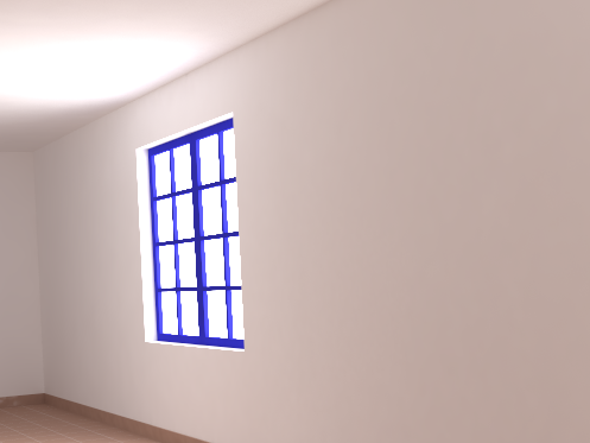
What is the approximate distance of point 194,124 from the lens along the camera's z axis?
684 centimetres

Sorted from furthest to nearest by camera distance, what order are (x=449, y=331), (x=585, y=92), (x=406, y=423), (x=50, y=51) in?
1. (x=50, y=51)
2. (x=406, y=423)
3. (x=449, y=331)
4. (x=585, y=92)

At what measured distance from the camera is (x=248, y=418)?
20.4 ft

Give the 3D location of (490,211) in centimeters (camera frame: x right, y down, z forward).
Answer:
(78, -4, 420)

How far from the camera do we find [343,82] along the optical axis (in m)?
5.18

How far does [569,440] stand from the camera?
3.82 meters

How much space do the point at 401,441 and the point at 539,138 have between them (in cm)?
161

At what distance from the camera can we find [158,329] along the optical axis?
7772 millimetres

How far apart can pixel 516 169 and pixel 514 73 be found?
37cm

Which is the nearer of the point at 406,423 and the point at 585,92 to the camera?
the point at 585,92

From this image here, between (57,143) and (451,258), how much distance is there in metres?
6.03

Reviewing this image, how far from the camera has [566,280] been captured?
12.6ft

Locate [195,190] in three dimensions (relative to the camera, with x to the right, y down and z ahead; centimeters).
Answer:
(-67, -21, 709)

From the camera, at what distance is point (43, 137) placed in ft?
31.1

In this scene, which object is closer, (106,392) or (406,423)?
(406,423)

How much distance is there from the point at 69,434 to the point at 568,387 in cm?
518

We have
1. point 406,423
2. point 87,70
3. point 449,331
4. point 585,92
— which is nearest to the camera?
point 585,92

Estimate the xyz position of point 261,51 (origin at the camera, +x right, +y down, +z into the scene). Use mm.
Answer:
(-188, -951, 5957)

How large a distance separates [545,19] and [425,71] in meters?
0.76

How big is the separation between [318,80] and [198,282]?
2.16 m

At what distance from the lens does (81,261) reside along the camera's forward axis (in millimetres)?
9125

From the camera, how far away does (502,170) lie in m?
4.14

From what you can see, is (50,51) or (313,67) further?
(50,51)
